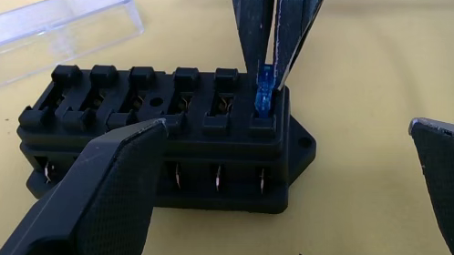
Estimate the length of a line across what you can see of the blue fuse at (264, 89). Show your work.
True size ≈ 1.8 cm
Endpoints: (262, 117), (267, 65)
Apparent size = √((267 - 262)² + (117 - 65)²) = 52 px
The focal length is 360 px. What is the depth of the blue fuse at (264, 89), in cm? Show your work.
Depth = focal length · true size / apparent size = 360 · 1.8 / 52 = 12.5 cm
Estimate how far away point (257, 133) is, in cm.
11.2
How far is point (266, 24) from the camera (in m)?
0.122
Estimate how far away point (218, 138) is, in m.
0.114
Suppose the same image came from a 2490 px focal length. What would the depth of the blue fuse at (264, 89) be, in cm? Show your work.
Depth = focal length · true size / apparent size = 2490 · 1.8 / 52 = 86.2 cm
